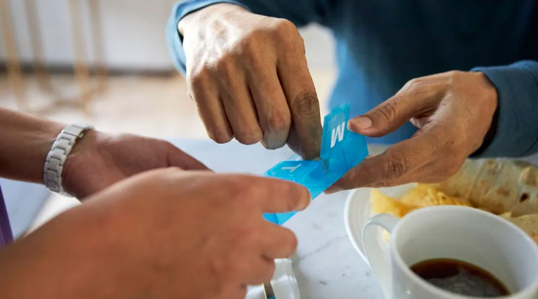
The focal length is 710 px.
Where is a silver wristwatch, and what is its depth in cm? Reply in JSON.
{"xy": [62, 155], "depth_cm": 58.5}
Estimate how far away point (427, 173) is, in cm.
61.3
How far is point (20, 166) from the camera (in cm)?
60.0
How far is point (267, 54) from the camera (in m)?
0.56
